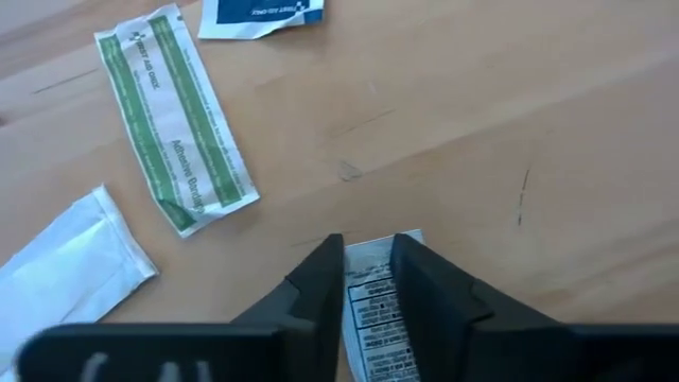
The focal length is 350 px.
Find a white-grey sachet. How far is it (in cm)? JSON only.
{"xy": [373, 308], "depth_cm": 10.7}
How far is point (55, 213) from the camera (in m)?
0.12
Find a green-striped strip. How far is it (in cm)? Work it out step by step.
Pixel: (174, 117)
Edges: (130, 140), (219, 101)
Size in the image = sqrt((219 - 130)**2 + (140 - 101)**2) = 97 px
Real size ~ 3.5 cm
Distance = focal length * real size / size in the image = 350 * 3.5 / 97 = 12.6 cm
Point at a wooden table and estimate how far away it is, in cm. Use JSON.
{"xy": [456, 117], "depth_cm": 11.0}
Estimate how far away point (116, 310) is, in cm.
11.6
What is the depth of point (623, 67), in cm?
10.6
